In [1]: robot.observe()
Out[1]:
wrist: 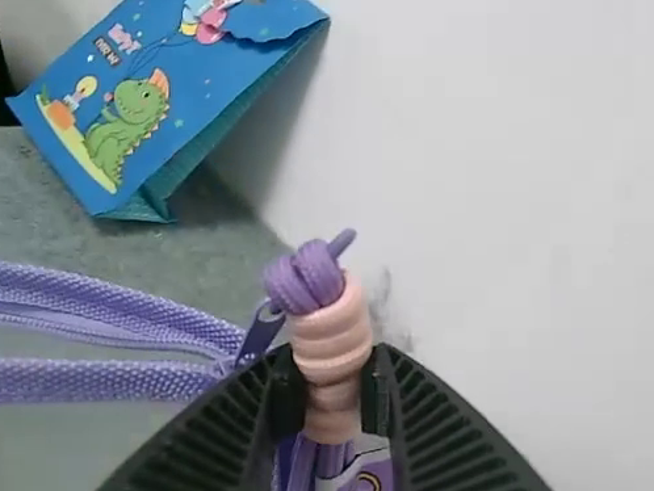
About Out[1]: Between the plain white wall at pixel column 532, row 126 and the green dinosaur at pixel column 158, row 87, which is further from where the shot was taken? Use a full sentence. Of the green dinosaur at pixel column 158, row 87 and the plain white wall at pixel column 532, row 126, the more remote from the camera is the green dinosaur.
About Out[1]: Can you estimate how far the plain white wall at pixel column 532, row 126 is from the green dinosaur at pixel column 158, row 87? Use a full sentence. The direct distance between the green dinosaur at pixel column 158, row 87 and the plain white wall at pixel column 532, row 126 works out to 31.6 centimetres.
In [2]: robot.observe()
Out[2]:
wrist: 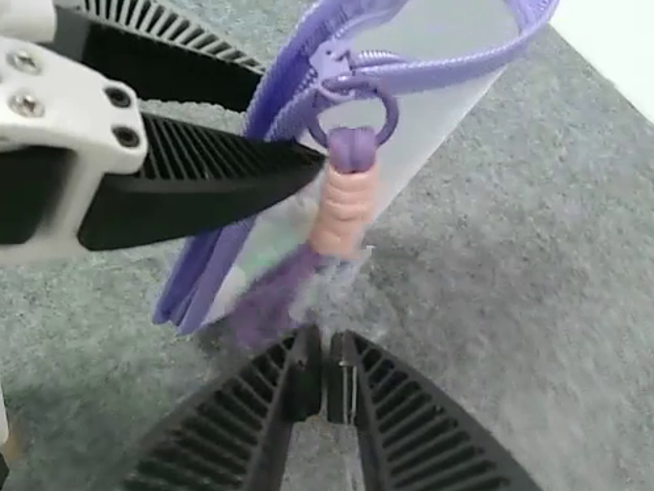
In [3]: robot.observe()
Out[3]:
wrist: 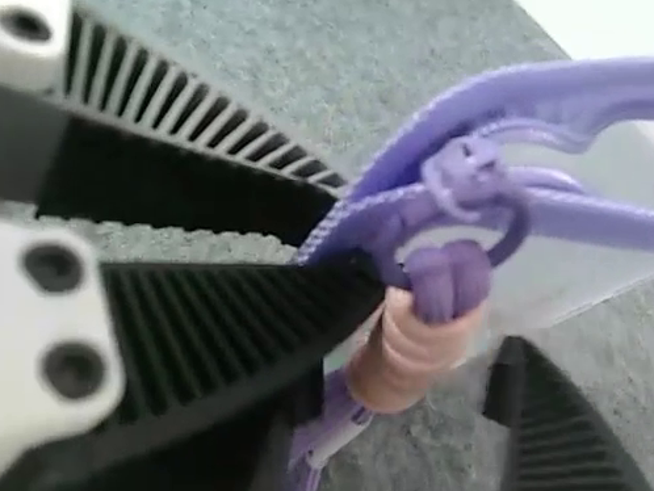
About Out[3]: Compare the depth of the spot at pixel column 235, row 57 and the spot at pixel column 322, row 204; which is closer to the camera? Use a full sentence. In the comparison between the spot at pixel column 235, row 57 and the spot at pixel column 322, row 204, the closer to the camera is the spot at pixel column 322, row 204.
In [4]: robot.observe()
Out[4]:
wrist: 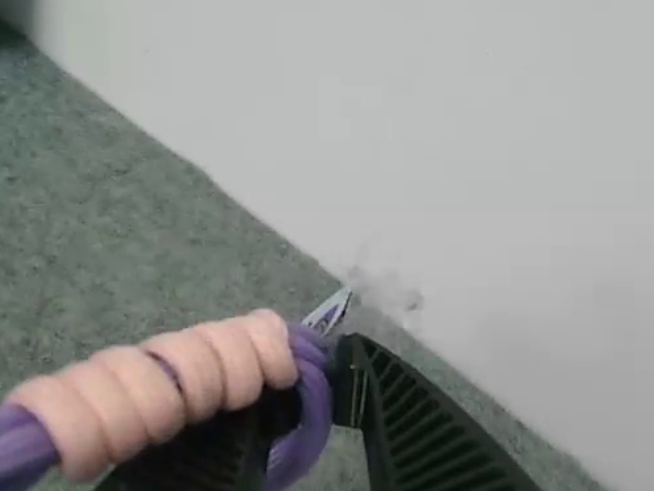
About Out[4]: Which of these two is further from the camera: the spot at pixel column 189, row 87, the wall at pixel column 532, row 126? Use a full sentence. Between the spot at pixel column 189, row 87 and the wall at pixel column 532, row 126, the object deeper in the scene is the spot at pixel column 189, row 87.
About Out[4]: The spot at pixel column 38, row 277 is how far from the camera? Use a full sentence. Relative to the camera, the spot at pixel column 38, row 277 sits at a depth of 30.9 centimetres.
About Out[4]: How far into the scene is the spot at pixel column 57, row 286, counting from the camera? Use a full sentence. From where the picture was taken, the spot at pixel column 57, row 286 is about 30.9 centimetres away.
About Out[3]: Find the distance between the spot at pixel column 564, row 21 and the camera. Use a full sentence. The spot at pixel column 564, row 21 is at a depth of 46.9 centimetres.
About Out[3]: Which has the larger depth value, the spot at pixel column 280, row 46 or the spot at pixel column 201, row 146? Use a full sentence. Of the two, the spot at pixel column 280, row 46 and the spot at pixel column 201, row 146, the farther is the spot at pixel column 280, row 46.
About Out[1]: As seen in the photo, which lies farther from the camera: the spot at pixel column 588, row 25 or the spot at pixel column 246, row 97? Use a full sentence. Looking at the spot at pixel column 588, row 25 and the spot at pixel column 246, row 97, the one further back is the spot at pixel column 246, row 97.
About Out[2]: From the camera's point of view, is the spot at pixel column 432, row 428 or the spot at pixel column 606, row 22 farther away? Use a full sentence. In terms of distance to the camera, between the spot at pixel column 606, row 22 and the spot at pixel column 432, row 428 the larger belongs to the spot at pixel column 606, row 22.
